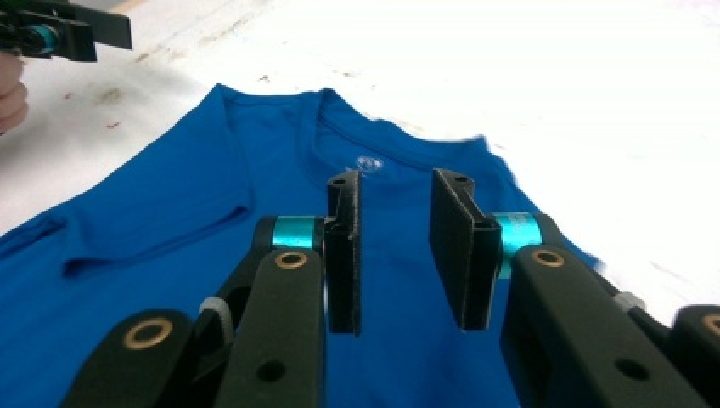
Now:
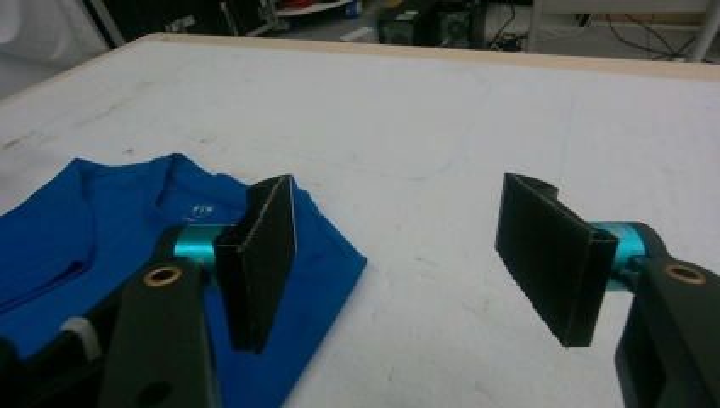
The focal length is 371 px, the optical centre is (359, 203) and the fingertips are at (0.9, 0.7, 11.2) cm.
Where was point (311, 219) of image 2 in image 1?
[510, 193]
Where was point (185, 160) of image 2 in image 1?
[336, 97]
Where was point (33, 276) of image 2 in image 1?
[197, 215]
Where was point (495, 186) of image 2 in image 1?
out of view
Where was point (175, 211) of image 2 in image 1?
[336, 160]
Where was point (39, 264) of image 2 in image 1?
[201, 202]
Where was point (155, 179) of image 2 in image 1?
[306, 117]
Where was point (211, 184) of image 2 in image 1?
[371, 130]
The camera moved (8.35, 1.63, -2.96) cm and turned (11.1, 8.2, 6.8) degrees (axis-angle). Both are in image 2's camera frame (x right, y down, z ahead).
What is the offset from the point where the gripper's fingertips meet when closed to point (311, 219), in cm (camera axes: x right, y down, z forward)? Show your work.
Match in image 1: (510, 193)
Lens distortion: small
With the camera's turn undone = (510, 193) rotated by (-11.1, -8.2, -6.8) degrees = (454, 250)
Shift in x = 454 - 311 = 143 px
Pixels from centre = 454 - 359 = 95 px
Depth = (focal length × move right - pixels from centre × move ahead) / shift = (371 × 8.35 - 95 × (-2.96)) / 143 = (3097.85 - (-281.2)) / 143 = 3379.05 / 143 = 23.6 cm
Right of the camera = (x - centre x) × depth / focal length = (311 - 359) × 23.6 / 371 = -3.1 cm
Down from the camera = (y - centre y) × depth / focal length = (219 - 203) × 23.6 / 371 = 1.0 cm
From the fingertips = (right, down, depth) - fingertips = (-3.1, 1.0, 23.6) - (0.9, 0.7, 11.2) = (-4.0, 0.3, 12.4) cm
Between the fingers? no
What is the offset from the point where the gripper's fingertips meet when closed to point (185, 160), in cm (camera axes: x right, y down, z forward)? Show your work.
Match in image 1: (336, 97)
Lens distortion: small
With the camera's turn undone = (336, 97) rotated by (-11.1, -8.2, -6.8) degrees = (275, 177)
Shift in x = 275 - 185 = 90 px
Pixels from centre = 275 - 359 = -84 px
Depth = (focal length × move right - pixels from centre × move ahead) / shift = (371 × 8.35 - (-84) × (-2.96)) / 90 = (3097.85 - 248.64) / 90 = 2849.21 / 90 = 31.7 cm
Right of the camera = (x - centre x) × depth / focal length = (185 - 359) × 31.7 / 371 = -14.9 cm
Down from the camera = (y - centre y) × depth / focal length = (160 - 203) × 31.7 / 371 = -3.7 cm
From the fingertips = (right, down, depth) - fingertips = (-14.9, -3.7, 31.7) - (0.9, 0.7, 11.2) = (-15.8, -4.4, 20.5) cm
Between the fingers? no
